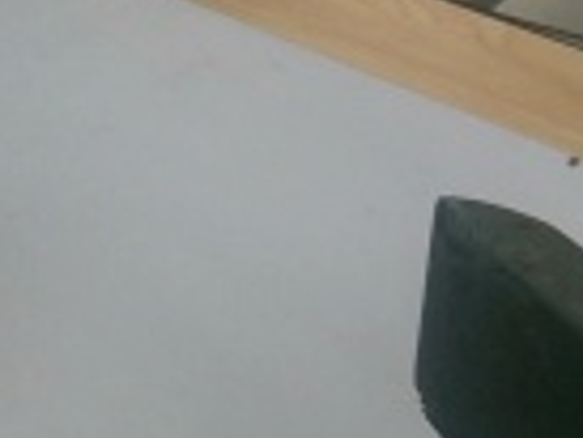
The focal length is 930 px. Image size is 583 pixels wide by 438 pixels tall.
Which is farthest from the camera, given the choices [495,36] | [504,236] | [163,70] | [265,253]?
[495,36]

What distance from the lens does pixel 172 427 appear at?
0.875ft

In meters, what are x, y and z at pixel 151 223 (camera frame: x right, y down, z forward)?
(-0.050, 0.002, 0.326)

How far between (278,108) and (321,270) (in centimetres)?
8.8

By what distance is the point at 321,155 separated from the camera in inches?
14.17

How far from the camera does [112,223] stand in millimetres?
324

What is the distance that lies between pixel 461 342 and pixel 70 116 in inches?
11.45

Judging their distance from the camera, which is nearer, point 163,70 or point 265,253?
point 265,253

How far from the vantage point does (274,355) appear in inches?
11.43

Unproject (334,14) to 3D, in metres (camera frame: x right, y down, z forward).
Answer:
(0.018, -0.099, 0.468)

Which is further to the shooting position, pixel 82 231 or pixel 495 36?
pixel 495 36

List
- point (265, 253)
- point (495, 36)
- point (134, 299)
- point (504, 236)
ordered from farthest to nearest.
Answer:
point (495, 36), point (265, 253), point (134, 299), point (504, 236)

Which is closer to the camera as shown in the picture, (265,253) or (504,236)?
(504,236)

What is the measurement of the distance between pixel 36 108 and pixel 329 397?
6.83 inches

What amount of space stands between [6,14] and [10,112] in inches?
2.85

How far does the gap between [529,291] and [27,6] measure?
373 millimetres

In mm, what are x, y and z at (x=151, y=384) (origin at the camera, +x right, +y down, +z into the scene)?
(-43, 50, 276)

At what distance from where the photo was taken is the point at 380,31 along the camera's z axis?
45.9 cm

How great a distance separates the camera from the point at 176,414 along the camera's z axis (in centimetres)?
27.0

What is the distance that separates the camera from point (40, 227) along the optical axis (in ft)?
1.048

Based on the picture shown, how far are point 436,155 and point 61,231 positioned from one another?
14.4cm

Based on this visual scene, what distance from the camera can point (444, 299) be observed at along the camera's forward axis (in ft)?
0.335

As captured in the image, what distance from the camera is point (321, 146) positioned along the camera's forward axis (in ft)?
1.194
